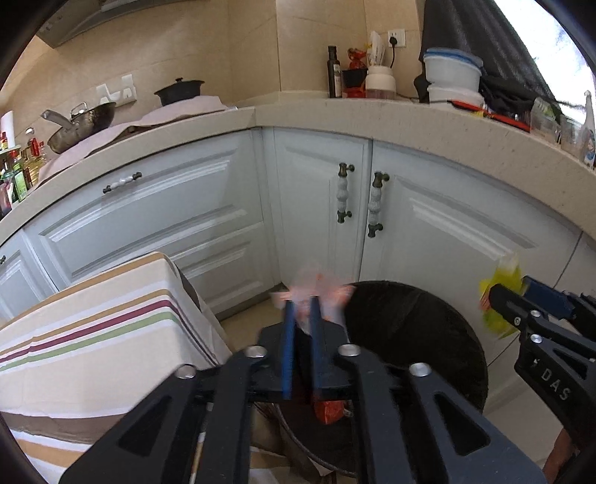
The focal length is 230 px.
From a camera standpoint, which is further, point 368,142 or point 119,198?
point 119,198

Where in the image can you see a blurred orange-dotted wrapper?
(317,294)

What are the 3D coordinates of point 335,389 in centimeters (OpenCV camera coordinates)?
(1.1, 4.6, 6.5)

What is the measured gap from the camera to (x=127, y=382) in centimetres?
13.6

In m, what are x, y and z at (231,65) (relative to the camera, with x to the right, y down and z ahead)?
(-0.343, -0.912, 0.816)

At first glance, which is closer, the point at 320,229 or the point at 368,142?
the point at 368,142

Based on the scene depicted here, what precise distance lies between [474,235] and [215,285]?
78.2 centimetres

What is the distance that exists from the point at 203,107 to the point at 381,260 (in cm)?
63.6

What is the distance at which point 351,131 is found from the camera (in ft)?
1.058

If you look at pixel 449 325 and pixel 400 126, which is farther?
pixel 449 325

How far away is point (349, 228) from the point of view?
46.2 cm

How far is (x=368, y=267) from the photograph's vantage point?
461 millimetres

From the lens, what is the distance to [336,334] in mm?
93

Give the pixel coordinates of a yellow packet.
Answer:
[510, 277]

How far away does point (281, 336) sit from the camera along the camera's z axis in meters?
0.091

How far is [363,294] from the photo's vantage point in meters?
0.329

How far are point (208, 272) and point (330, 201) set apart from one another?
497mm

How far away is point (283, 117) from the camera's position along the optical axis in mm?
460

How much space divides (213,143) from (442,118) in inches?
21.73

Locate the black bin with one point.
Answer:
[417,327]
